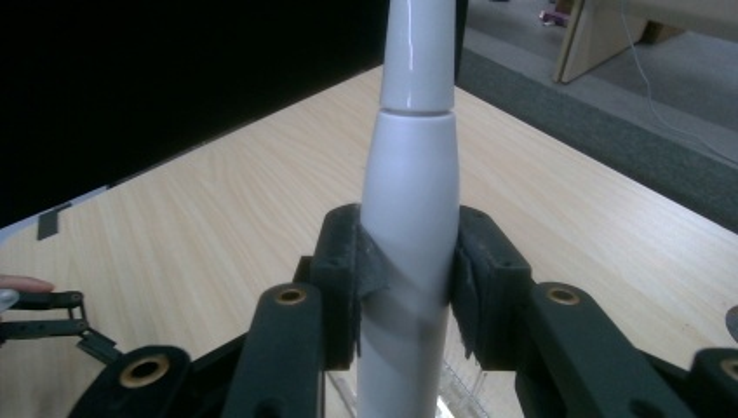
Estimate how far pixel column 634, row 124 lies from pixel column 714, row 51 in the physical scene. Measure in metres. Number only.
0.69
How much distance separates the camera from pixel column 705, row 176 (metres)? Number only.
1.23
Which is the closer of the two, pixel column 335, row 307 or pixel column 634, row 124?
pixel column 335, row 307
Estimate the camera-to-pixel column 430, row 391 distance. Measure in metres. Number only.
0.10
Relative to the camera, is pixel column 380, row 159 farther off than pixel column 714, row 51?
No
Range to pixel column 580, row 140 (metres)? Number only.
1.48
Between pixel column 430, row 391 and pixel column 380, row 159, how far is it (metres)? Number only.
0.07
